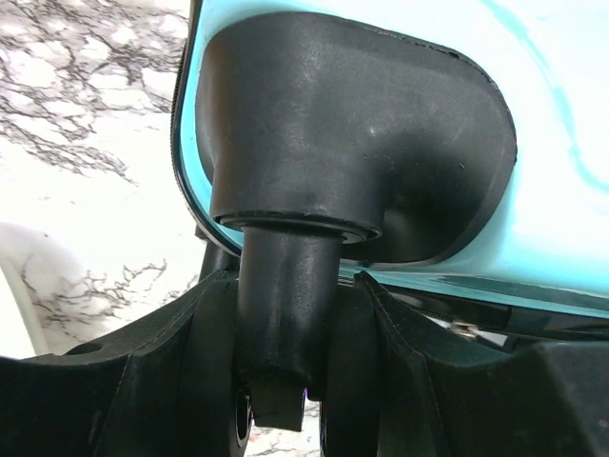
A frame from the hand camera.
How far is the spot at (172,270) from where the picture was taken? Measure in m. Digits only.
0.285

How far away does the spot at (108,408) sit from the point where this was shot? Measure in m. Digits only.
0.061

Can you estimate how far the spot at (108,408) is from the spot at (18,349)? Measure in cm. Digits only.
26.1

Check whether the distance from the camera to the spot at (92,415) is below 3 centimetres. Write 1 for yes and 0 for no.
0

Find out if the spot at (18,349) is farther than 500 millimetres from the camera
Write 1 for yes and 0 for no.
0

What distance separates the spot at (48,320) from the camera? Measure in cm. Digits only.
26.2

